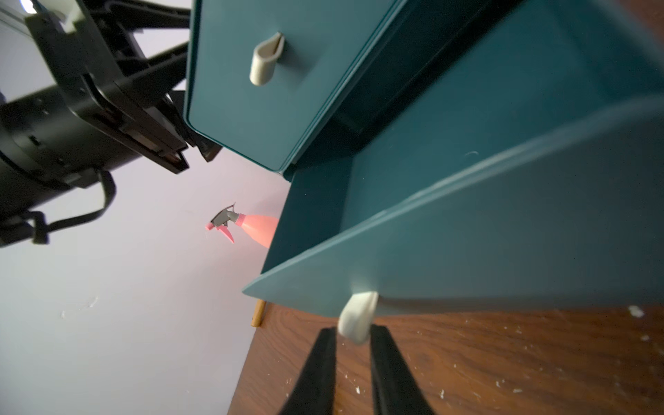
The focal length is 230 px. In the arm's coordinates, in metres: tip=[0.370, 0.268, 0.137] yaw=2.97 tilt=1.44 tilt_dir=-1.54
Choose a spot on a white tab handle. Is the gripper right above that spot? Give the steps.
White tab handle: pixel (268, 51)
Where the gripper would land: (500, 391)
Gap right in the picture ≈ 0.047 m (measured parallel to the ground, though from here the point appears left of the landing spot)
Gap up in the picture ≈ 0.090 m
Picture right, in the arm's axes = (cos(yaw), sin(yaw)) = (cos(2.97), sin(2.97)) = (-0.985, 0.171)
Picture up, in the arm's axes = (-sin(yaw), cos(yaw)) = (-0.171, -0.985)
Move = gap right × picture right + gap up × picture up = 0.047 × (-0.985, 0.171) + 0.090 × (-0.171, -0.985) = (-0.062, -0.081) m
New position = tip + move = (0.370, 0.268) + (-0.062, -0.081) = (0.308, 0.187) m
Distance to move = √((-0.062)² + (-0.081)²) = 0.102 m
Lined up (within 0.02 m)? 0.102 ≥ 0.02, so no
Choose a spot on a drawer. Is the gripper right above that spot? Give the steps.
Drawer: pixel (264, 120)
Where the gripper would land: (500, 391)
Gap right in the picture ≈ 0.005 m (measured parallel to the ground, though from here the point appears left of the landing spot)
Gap up in the picture ≈ 0.113 m
Picture right, in the arm's axes = (cos(yaw), sin(yaw)) = (cos(2.97), sin(2.97)) = (-0.985, 0.171)
Picture up, in the arm's axes = (-sin(yaw), cos(yaw)) = (-0.171, -0.985)
Move = gap right × picture right + gap up × picture up = 0.005 × (-0.985, 0.171) + 0.113 × (-0.171, -0.985) = (-0.024, -0.110) m
New position = tip + move = (0.370, 0.268) + (-0.024, -0.110) = (0.346, 0.158) m
Distance to move = √((-0.024)² + (-0.110)²) = 0.113 m
Lined up (within 0.02 m)? 0.113 ≥ 0.02, so no
